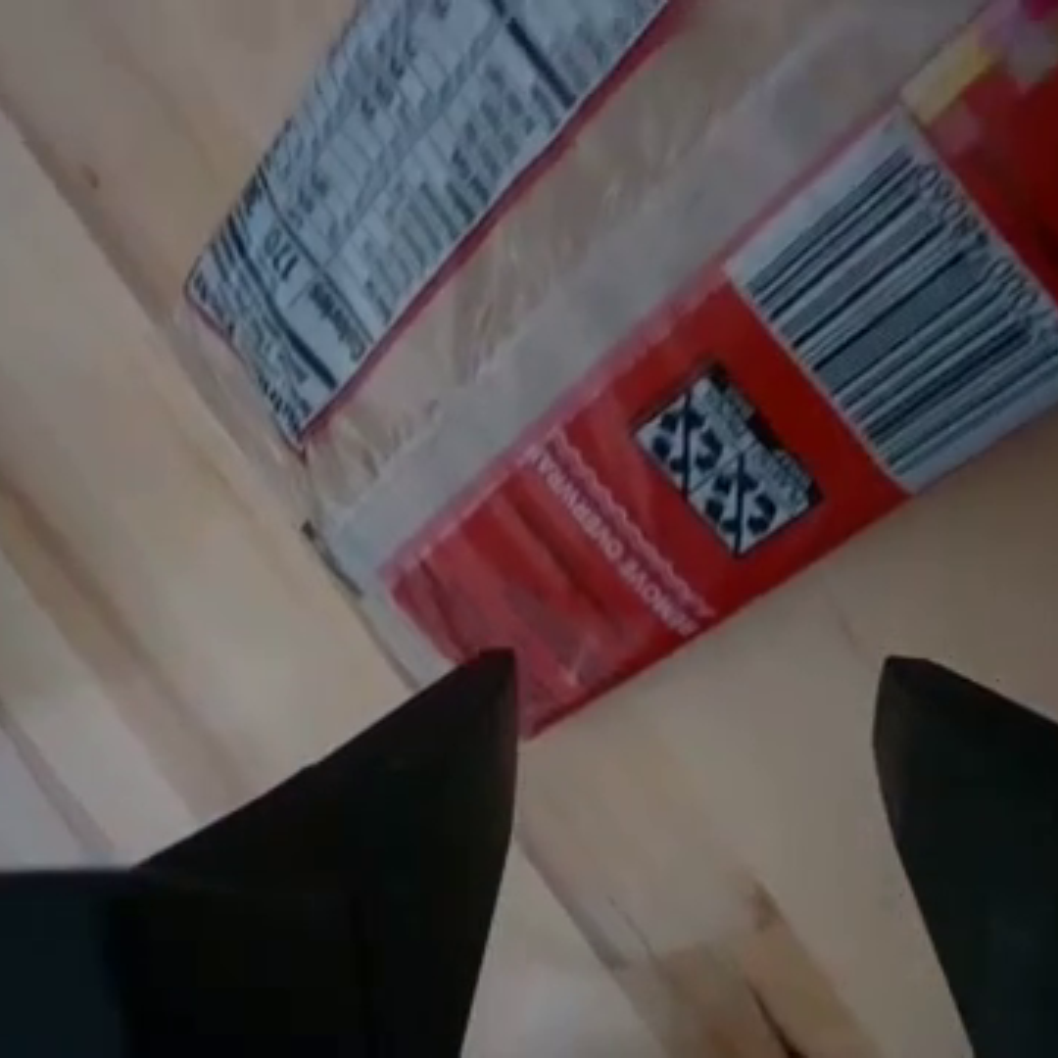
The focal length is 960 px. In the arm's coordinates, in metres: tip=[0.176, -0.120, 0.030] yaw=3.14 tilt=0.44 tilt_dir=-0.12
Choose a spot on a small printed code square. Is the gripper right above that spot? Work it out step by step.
Small printed code square: at (742, 480)
Going straight down, the gripper lands at: (813, 586)
Offset right in the picture ~ -0.011 m
Offset up in the picture ~ 0.017 m
Picture right, in the arm's axes = (cos(yaw), sin(yaw)) = (cos(3.14), sin(3.14)) = (-1.000, 0.002)
Picture up, in the arm's axes = (-sin(yaw), cos(yaw)) = (-0.002, -1.000)
Move = offset right * picture right + offset up * picture up = -0.011 * (-1.000, 0.002) + 0.017 * (-0.002, -1.000) = (0.011, -0.017) m
Goal = tip + move = (0.176, -0.120) + (0.011, -0.017) = (0.187, -0.137) m
Length of the move = sqrt(0.011**2 + (-0.017)**2) = 0.02025 m
Lined up (within 0.02 m)? 0.02025 >= 0.02, so no
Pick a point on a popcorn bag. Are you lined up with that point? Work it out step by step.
Popcorn bag: at (662, 265)
Going straight down, the gripper lands at: (813, 586)
Offset right in the picture ~ -0.024 m
Offset up in the picture ~ 0.048 m
Picture right, in the arm's axes = (cos(yaw), sin(yaw)) = (cos(3.14), sin(3.14)) = (-1.000, 0.002)
Picture up, in the arm's axes = (-sin(yaw), cos(yaw)) = (-0.002, -1.000)
Move = offset right * picture right + offset up * picture up = -0.024 * (-1.000, 0.002) + 0.048 * (-0.002, -1.000) = (0.024, -0.048) m
Goal = tip + move = (0.176, -0.120) + (0.024, -0.048) = (0.200, -0.168) m
Length of the move = sqrt(0.024**2 + (-0.048)**2) = 0.054 m
Lined up (within 0.02 m)? 0.054 >= 0.02, so no
